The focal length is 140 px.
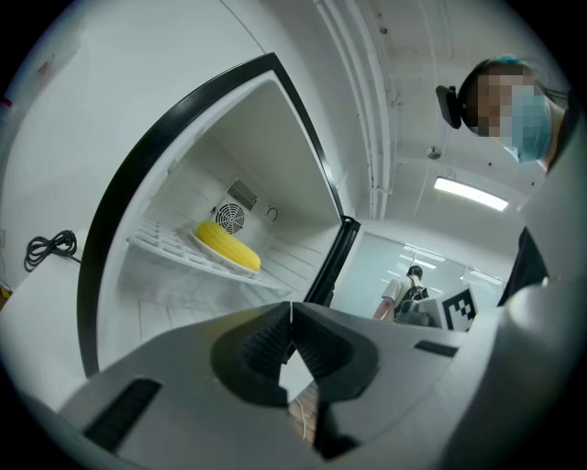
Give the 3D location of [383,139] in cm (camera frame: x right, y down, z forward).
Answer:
(105.1, -111.8, 125.1)

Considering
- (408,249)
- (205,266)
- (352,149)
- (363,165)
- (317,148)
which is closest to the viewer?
(205,266)

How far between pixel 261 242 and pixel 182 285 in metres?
0.265

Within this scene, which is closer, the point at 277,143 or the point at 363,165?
the point at 277,143

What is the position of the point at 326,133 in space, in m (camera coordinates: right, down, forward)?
(0.339, -1.059, 1.235)

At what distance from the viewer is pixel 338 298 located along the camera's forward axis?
8.936 feet

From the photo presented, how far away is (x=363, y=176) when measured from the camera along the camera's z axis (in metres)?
2.357

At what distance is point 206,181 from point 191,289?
27.7 cm

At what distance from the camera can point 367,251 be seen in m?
2.744

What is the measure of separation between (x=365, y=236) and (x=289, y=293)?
9.702ft

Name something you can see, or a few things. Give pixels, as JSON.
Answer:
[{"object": "person", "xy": [404, 290]}, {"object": "corn", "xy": [228, 246]}]

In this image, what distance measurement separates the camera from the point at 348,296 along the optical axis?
2647mm

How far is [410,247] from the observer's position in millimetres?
2403

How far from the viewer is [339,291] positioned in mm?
2757

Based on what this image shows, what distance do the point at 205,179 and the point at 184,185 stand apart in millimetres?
49

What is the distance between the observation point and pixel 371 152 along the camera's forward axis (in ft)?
4.935

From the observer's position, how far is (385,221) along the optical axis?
267.1 cm

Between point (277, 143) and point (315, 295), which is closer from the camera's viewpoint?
point (277, 143)
